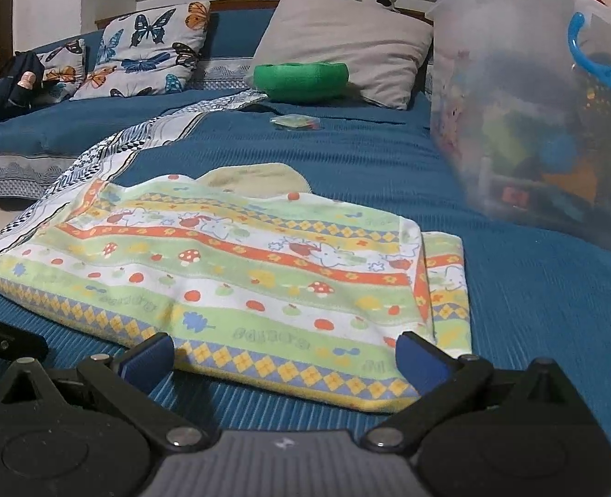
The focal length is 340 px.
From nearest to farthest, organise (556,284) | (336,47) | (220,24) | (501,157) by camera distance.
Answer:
(556,284)
(501,157)
(336,47)
(220,24)

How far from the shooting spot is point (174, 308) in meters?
0.161

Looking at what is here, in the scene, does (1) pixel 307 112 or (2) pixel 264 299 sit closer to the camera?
(2) pixel 264 299

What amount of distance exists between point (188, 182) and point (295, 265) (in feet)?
0.426

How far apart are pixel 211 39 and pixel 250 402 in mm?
1484

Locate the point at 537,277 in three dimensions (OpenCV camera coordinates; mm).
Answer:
(187, 22, 229)

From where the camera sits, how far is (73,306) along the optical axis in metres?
0.153

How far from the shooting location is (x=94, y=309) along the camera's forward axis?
5.99 inches

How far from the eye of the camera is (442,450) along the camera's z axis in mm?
49

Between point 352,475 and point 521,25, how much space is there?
1.168 ft

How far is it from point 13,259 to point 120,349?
0.386 feet

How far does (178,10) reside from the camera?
1106mm

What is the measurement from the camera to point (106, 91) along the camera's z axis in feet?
3.819

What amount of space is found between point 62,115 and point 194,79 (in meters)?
0.589

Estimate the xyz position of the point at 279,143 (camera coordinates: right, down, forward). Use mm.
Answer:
(-34, -140, 442)

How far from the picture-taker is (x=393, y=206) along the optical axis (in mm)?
303

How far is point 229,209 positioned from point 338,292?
0.105 meters

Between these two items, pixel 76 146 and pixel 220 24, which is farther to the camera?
pixel 220 24

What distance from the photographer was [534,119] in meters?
0.262

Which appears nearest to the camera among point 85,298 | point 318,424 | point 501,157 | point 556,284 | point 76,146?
point 318,424

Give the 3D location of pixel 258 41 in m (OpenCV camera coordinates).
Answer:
(-0.177, -0.842, 1.204)

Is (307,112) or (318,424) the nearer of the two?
(318,424)

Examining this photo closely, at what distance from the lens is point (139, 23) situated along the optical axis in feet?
3.735
